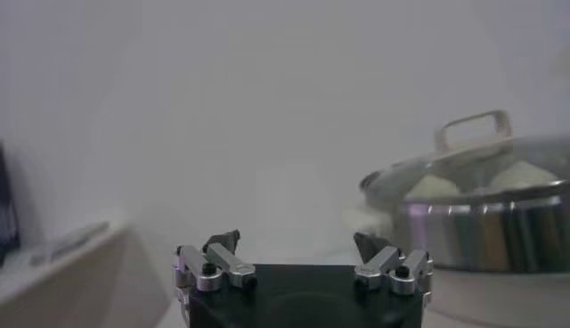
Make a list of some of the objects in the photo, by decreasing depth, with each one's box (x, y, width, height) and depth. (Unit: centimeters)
1. black object: [0, 145, 20, 121]; 66.0 cm
2. stainless steel steamer pot: [361, 111, 209, 163]; 24.7 cm

